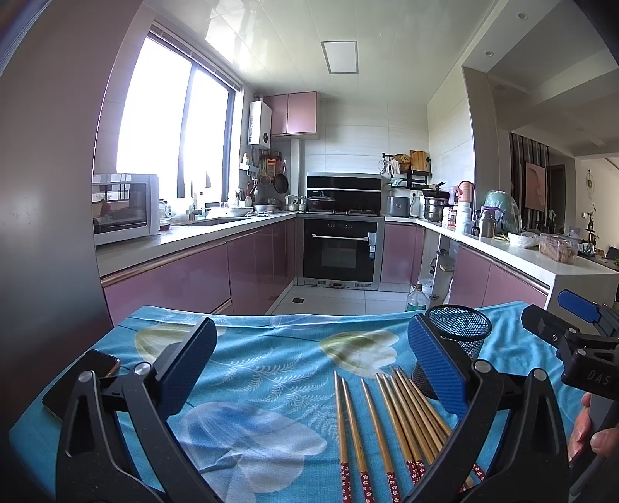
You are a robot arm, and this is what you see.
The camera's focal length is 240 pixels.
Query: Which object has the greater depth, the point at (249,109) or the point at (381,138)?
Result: the point at (381,138)
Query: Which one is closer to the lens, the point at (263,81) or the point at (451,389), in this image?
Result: the point at (451,389)
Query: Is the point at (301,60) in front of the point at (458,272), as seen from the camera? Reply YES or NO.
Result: NO
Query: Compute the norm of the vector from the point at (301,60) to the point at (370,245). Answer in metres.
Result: 1.99 meters
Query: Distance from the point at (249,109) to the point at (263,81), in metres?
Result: 0.37 meters
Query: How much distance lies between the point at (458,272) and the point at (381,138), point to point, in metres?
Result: 2.10 meters
